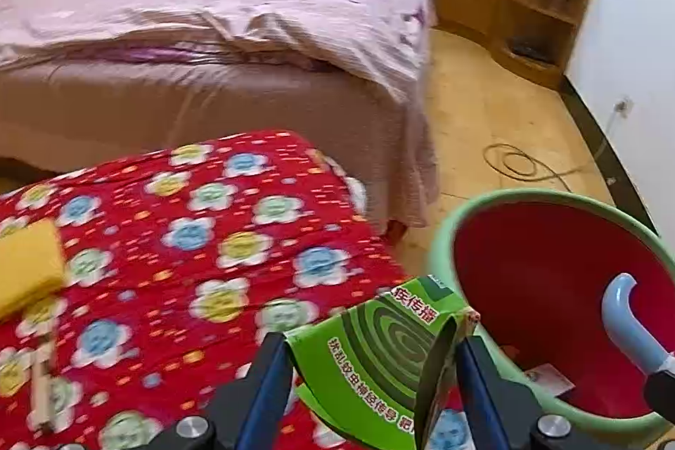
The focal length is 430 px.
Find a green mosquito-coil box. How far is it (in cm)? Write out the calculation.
Position in the image: (384, 373)
Edges: (312, 325), (449, 385)
Size in the image = sqrt((449 - 312)^2 + (385 - 325)^2) = 150 px
Actual size: about 4.3 cm
Depth = focal length * actual size / size in the image = 430 * 4.3 / 150 = 12.3 cm
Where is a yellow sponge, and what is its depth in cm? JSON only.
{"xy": [20, 268], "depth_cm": 23.1}
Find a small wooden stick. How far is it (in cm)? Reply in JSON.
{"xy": [43, 391], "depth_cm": 18.2}
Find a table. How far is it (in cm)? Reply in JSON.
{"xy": [215, 275], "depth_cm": 28.4}
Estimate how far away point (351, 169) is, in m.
0.890
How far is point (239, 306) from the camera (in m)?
0.268
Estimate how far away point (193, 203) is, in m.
0.336
